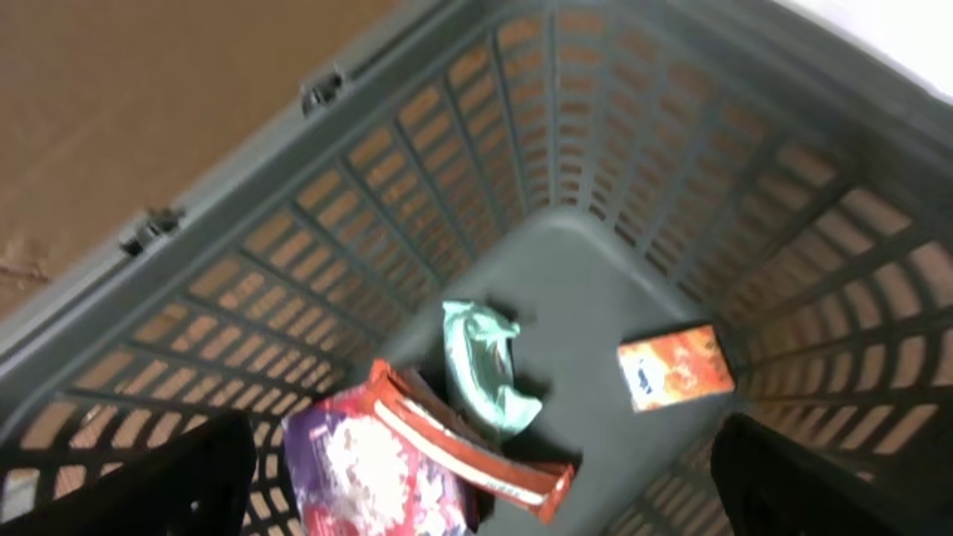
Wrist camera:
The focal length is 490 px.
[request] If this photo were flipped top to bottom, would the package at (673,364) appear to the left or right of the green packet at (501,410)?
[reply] Right.
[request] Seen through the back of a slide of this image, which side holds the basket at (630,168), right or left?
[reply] Left.
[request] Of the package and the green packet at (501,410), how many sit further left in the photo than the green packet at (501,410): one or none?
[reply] None.
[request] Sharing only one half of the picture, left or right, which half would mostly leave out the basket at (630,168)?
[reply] Left.
